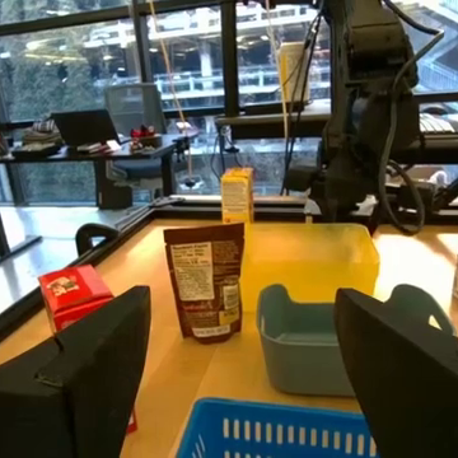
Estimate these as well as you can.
Q: If the yellow carton at (238,178) marks the destination, how far should the red carton at (76,293) travel left/right, up/down and forward/back as the camera sees it?
a. left: 0.139 meters / down: 0.121 meters / forward: 0.307 meters
b. right: 0.139 meters / down: 0.121 meters / forward: 0.307 meters
c. right: 0.139 meters / up: 0.121 meters / forward: 0.307 meters
d. left: 0.139 meters / up: 0.121 meters / forward: 0.307 meters
A: c
Q: Camera-relative depth: does the brown packet move closer or farther to get to the yellow carton at (238,178)?
a. farther
b. closer
A: a
Q: In this wrist-camera shot, is the red carton at (76,293) to the right or the left of the brown packet?
a. left
b. right
A: a
Q: Moving the yellow carton at (238,178) toward the brown packet: up or down, as seen in the picture?
a. down
b. up
A: a
Q: Is the width of the brown packet larger than 0.04 meters?
a. Yes
b. No
A: a
